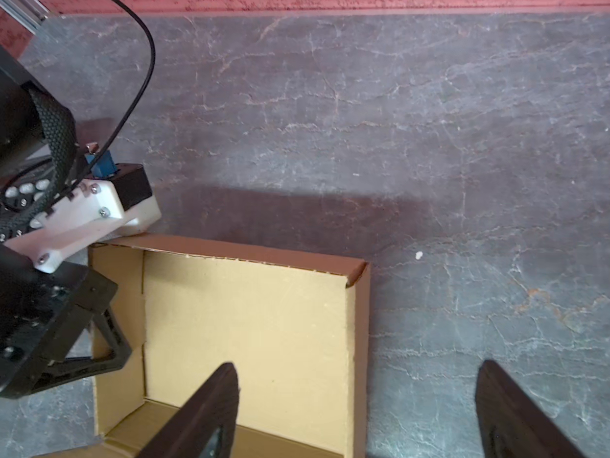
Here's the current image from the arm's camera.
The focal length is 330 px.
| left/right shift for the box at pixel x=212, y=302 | 10.9 centimeters to the left |
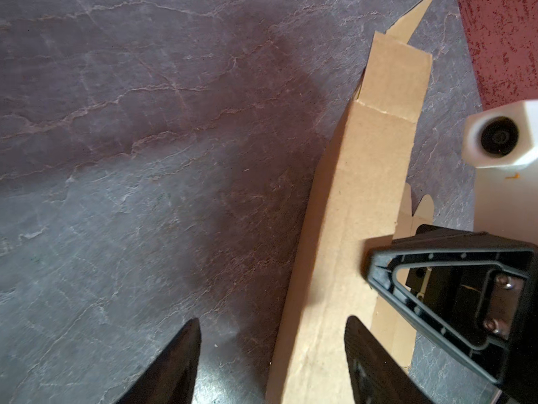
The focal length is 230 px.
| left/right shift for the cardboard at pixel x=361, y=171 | 4.7 centimeters to the right |
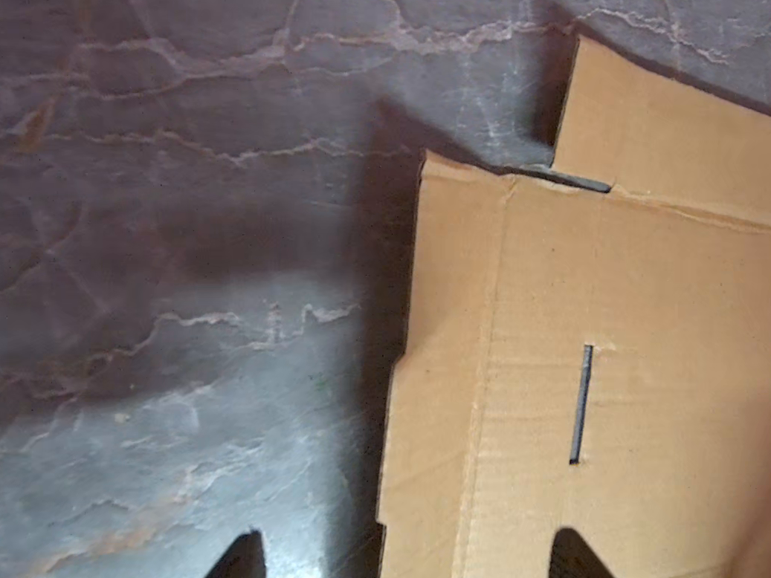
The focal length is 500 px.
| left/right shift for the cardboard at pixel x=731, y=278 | 13.5 centimeters to the right |
